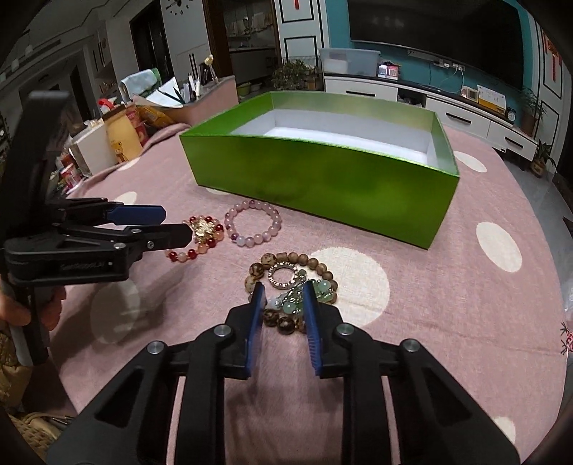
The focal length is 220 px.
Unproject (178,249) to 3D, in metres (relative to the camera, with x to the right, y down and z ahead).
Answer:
(-0.100, 0.017, 0.193)

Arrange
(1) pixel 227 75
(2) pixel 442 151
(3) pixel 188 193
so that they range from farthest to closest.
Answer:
(1) pixel 227 75 > (3) pixel 188 193 > (2) pixel 442 151

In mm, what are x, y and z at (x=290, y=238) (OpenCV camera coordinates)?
(6, 5, 189)

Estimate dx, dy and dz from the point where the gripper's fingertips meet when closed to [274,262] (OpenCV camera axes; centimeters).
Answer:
(-0.8, -1.4, 3.6)

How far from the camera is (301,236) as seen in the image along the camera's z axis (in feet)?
0.62

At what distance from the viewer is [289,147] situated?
0.537 ft

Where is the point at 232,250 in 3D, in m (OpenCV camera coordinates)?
(-0.043, 0.016, 0.186)

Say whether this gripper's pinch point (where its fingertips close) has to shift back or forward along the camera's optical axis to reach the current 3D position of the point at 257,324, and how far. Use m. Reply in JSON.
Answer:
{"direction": "back", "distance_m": 0.039}

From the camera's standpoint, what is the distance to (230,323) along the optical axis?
0.09 m

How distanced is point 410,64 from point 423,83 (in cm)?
20.6

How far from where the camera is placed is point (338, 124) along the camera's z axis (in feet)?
1.05

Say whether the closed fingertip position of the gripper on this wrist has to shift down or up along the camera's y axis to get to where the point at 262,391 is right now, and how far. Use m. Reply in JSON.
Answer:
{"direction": "down", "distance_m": 0.057}

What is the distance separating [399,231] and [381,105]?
21.5 centimetres

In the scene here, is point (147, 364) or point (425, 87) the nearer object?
point (147, 364)

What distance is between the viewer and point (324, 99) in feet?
0.99

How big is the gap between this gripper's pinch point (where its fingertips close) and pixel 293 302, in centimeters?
1.3

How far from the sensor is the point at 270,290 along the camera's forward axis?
155 mm

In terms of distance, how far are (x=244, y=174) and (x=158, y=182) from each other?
7.05 inches

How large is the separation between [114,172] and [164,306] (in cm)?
41.7

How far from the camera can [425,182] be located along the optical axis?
0.12 m

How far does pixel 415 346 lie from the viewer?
6.2 cm

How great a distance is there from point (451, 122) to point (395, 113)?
1.66 m

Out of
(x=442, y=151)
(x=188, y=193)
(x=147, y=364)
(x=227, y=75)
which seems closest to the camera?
(x=147, y=364)

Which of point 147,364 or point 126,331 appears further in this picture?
point 126,331

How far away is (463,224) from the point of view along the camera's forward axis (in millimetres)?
174

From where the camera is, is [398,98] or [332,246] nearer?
[332,246]
